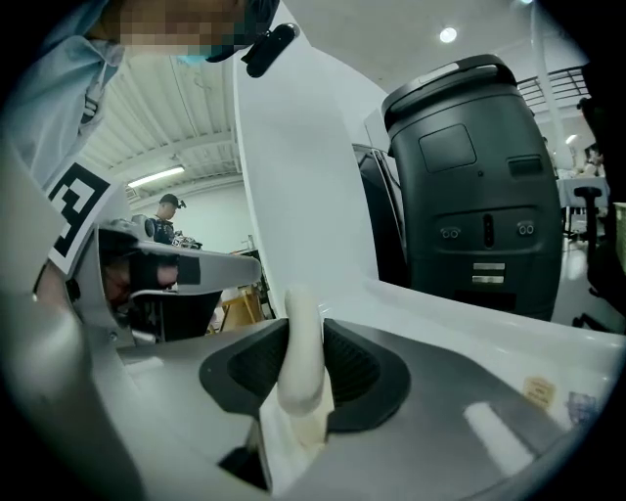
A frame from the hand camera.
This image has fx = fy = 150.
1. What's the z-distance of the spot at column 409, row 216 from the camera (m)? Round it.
That's 0.47 m.
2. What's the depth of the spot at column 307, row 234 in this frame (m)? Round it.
That's 0.26 m.
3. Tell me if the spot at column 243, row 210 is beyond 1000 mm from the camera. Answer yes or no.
yes
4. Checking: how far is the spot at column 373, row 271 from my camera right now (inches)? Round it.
It's 13 in away.
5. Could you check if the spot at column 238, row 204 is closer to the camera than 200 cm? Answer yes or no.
no
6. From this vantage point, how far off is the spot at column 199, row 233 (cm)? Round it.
I'd say 299 cm.
